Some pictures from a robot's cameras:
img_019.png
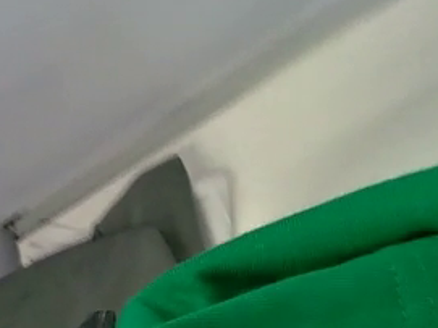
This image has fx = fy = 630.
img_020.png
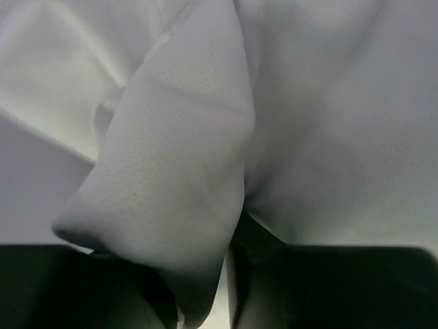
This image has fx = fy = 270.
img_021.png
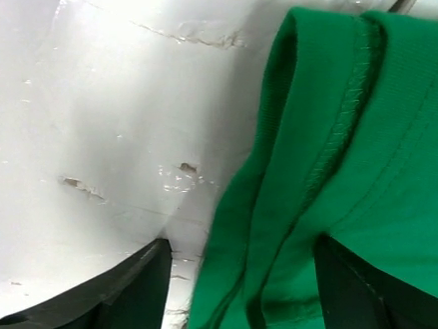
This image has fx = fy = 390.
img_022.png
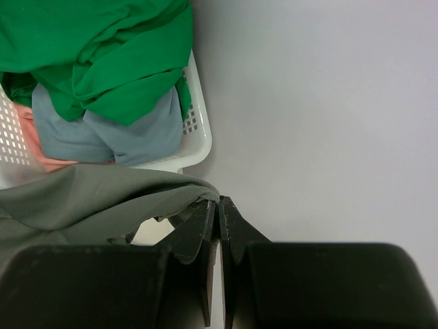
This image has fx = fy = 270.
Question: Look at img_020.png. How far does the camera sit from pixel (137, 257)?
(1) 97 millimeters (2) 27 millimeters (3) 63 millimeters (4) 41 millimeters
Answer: 3

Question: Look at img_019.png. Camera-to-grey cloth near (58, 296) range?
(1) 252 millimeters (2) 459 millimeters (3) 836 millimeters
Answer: 2

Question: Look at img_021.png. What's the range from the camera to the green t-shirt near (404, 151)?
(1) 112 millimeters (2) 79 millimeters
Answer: 1

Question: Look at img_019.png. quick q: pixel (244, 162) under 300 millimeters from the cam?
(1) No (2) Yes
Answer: 1

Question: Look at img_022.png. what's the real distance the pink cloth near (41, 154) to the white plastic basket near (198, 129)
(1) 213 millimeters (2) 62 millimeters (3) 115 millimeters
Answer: 1

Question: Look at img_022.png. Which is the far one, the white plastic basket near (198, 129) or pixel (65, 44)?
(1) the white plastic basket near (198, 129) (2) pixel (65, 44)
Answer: 1

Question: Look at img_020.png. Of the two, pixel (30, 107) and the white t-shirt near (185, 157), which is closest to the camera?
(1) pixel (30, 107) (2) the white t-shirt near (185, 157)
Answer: 2

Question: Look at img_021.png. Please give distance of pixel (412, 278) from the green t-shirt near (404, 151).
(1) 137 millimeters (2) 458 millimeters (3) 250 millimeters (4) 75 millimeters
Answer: 4

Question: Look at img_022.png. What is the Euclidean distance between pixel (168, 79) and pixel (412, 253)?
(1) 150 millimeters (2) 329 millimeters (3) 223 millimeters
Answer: 2

